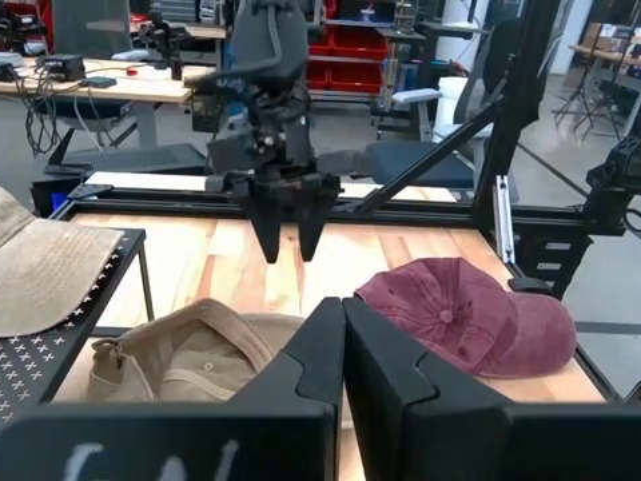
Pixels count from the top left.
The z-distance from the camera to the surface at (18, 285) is 31cm.
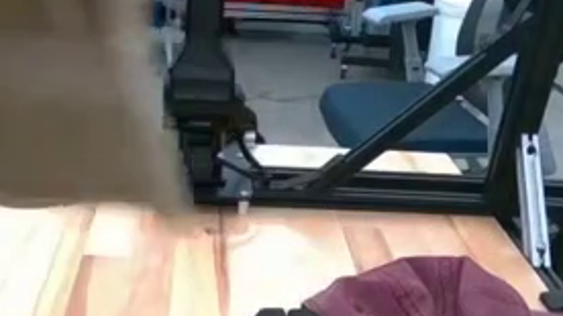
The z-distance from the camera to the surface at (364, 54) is 508cm.
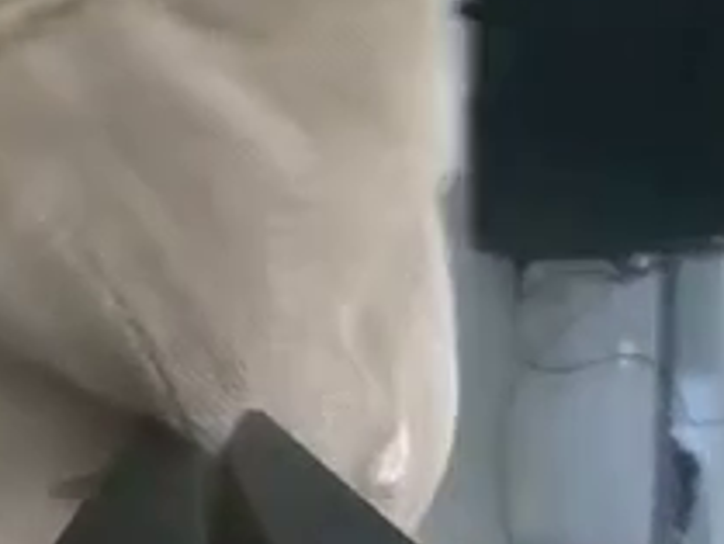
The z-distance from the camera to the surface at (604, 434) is 276cm.
